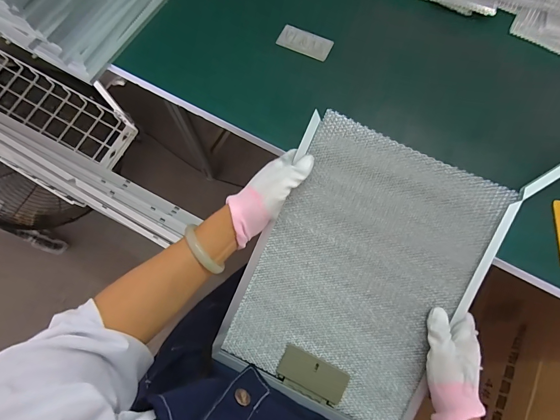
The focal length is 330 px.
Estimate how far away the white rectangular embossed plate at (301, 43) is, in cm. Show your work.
Edge pixels: (280, 33), (329, 52)
True size ~ 7.9 cm
Apparent size = sqrt((329 - 280)**2 + (52 - 33)**2) = 53 px
Distance from the camera = focal length * true size / apparent size = 330 * 7.9 / 53 = 49.2 cm
